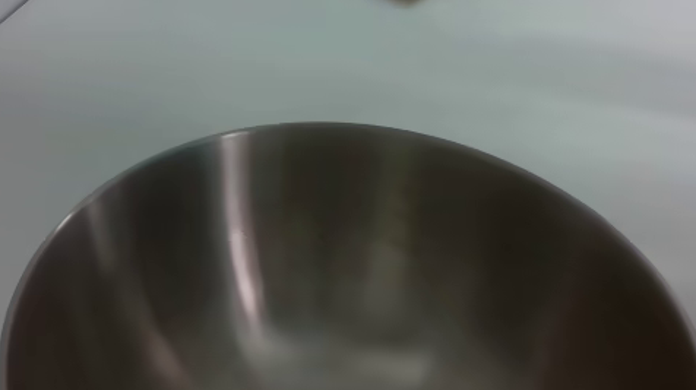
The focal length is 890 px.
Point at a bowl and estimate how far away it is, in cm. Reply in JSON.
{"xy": [309, 300], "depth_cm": 39.4}
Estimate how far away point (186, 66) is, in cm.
58.3
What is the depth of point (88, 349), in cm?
33.3
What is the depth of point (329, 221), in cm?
38.7
